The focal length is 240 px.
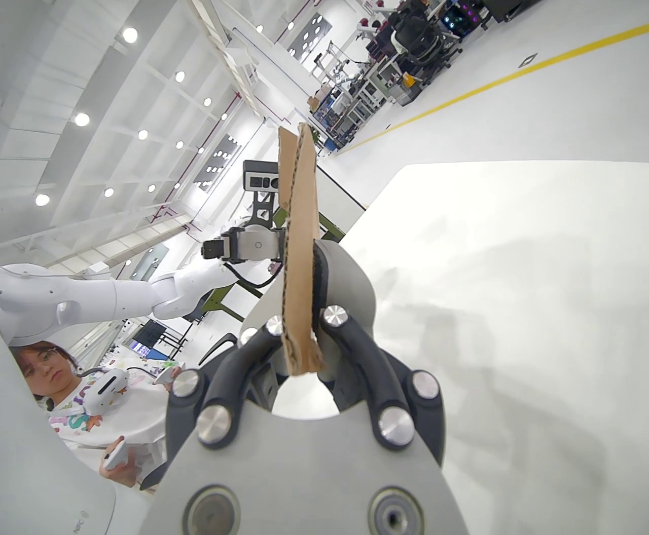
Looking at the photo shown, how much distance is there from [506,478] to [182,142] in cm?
669.2

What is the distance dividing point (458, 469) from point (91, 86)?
17.629ft

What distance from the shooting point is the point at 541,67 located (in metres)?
1.097

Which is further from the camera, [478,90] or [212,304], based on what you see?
[478,90]

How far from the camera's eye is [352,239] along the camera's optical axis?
60.7 cm

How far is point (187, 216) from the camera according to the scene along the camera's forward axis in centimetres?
568.5

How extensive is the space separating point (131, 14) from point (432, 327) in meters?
4.999

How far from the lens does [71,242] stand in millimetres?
3988

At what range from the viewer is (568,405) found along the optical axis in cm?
14.7

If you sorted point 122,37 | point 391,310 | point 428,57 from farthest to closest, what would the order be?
point 122,37 > point 428,57 > point 391,310

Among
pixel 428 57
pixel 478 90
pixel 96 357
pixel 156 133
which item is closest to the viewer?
pixel 478 90

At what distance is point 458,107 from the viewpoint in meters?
1.579

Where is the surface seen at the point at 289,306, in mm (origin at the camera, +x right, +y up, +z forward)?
(-11, -17, 78)

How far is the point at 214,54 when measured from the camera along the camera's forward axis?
169.96 inches

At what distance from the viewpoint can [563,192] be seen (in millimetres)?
239

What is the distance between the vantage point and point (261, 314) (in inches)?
3.65

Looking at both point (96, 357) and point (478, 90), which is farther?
point (96, 357)

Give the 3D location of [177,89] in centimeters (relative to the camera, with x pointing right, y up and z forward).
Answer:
(-272.9, 308.0, 429.1)

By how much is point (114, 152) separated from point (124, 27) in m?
2.034

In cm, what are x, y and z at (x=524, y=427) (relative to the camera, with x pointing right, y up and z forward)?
(14.7, -12.7, 16.0)

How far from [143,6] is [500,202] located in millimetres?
4981

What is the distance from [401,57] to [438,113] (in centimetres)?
96.6

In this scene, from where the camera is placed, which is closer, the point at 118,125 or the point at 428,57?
the point at 428,57
